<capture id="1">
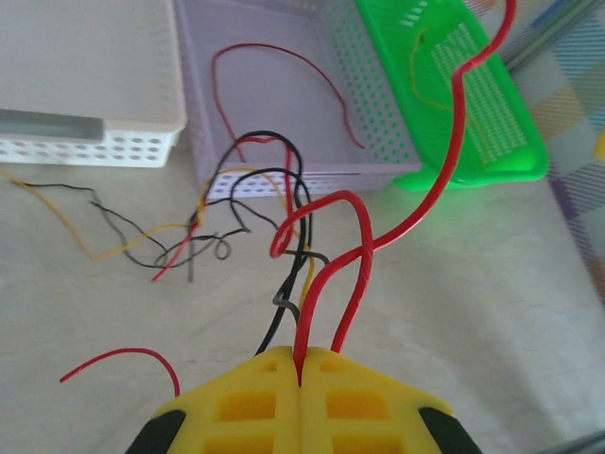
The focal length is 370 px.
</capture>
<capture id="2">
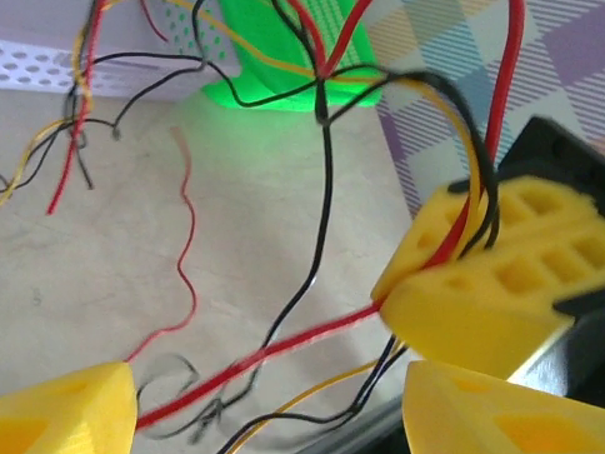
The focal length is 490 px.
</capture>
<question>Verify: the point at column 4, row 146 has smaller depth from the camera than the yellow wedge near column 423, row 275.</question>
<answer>no</answer>
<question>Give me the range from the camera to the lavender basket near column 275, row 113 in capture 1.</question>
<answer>I'd estimate 471 mm.</answer>
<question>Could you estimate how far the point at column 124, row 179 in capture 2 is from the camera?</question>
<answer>Approximately 393 mm.</answer>
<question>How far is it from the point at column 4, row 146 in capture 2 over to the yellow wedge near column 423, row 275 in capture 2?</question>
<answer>About 319 mm apart.</answer>
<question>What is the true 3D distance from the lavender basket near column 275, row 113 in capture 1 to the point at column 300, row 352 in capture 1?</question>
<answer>About 425 mm apart.</answer>
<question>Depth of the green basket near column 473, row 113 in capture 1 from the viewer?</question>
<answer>Roughly 617 mm.</answer>
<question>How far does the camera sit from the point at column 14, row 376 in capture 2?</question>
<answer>The depth is 289 mm.</answer>
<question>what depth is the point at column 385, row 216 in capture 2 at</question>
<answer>The point at column 385, row 216 in capture 2 sits about 721 mm away.</answer>
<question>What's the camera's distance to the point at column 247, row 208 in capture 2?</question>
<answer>Maybe 500 mm.</answer>
